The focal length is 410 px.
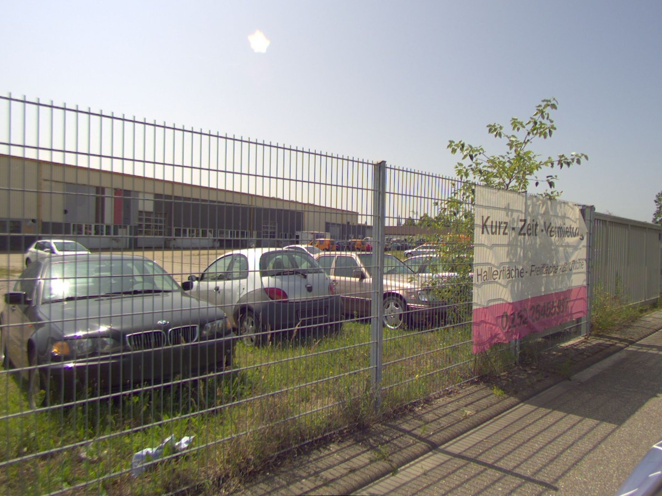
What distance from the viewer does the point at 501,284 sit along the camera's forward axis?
466 cm

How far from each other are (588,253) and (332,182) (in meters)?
5.27

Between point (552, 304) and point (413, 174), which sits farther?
point (552, 304)

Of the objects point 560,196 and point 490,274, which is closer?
point 490,274

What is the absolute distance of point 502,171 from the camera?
5557 mm

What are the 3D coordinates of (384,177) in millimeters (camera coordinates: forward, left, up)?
(3326, -439, 551)

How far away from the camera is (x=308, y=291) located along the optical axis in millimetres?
5916

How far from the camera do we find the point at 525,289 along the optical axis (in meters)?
5.04

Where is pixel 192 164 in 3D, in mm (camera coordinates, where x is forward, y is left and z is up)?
(2388, 803, 464)

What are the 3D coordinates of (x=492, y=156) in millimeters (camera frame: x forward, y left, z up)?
(5611, -2218, 1206)

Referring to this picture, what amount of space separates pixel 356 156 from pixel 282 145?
0.62 meters

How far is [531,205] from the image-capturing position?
505cm

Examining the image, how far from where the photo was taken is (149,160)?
2230mm

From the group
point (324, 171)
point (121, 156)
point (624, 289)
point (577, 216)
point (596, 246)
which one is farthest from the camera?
point (624, 289)

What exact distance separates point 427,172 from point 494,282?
5.80ft

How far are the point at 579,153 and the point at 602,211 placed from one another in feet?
9.89

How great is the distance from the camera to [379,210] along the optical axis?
328 cm

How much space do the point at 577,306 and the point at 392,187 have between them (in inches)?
178

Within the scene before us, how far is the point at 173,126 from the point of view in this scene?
232cm

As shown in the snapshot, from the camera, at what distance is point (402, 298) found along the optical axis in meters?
6.88

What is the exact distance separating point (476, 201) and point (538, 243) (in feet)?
4.73

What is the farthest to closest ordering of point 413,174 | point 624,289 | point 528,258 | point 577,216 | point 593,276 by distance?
point 624,289 > point 593,276 > point 577,216 > point 528,258 > point 413,174
